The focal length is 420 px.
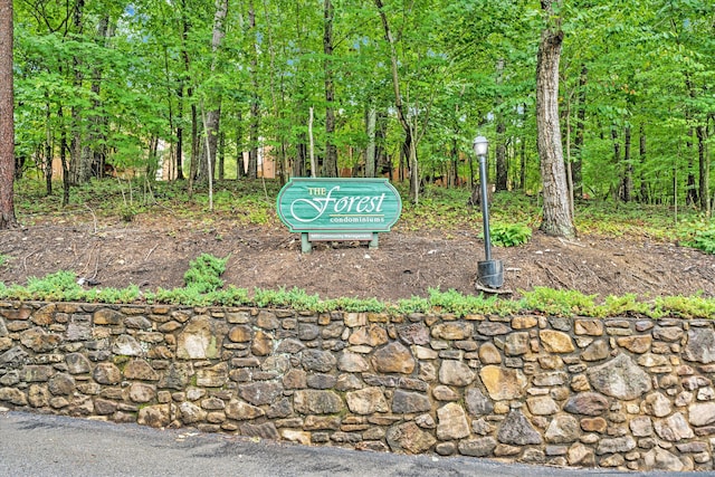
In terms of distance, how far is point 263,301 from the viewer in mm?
3623

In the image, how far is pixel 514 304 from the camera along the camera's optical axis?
11.8ft

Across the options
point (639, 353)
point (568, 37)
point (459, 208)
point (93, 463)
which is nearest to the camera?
point (93, 463)

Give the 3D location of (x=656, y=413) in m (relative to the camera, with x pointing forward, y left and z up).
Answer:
(3.43, -2.46, -1.45)

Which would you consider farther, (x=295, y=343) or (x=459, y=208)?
(x=459, y=208)

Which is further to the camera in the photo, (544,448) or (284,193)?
(284,193)

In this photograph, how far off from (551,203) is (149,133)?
744cm

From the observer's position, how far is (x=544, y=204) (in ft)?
21.0

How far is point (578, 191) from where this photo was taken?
518 inches

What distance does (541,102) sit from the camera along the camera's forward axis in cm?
638

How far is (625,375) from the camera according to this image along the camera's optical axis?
342 centimetres

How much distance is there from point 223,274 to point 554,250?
432 cm

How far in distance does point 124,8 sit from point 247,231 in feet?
21.6

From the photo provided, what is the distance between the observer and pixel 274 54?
947 centimetres

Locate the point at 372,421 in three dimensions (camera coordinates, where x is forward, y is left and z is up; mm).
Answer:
(3383, -123, -1491)

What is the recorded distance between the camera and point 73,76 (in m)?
7.72

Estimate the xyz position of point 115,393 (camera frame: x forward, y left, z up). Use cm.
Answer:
(360, 210, -135)

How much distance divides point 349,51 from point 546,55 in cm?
633

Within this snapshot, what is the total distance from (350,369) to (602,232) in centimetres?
559

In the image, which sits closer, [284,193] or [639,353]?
[639,353]

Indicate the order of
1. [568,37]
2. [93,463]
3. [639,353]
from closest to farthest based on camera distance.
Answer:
[93,463], [639,353], [568,37]

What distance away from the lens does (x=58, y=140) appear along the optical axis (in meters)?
7.88

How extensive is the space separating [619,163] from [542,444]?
403 inches
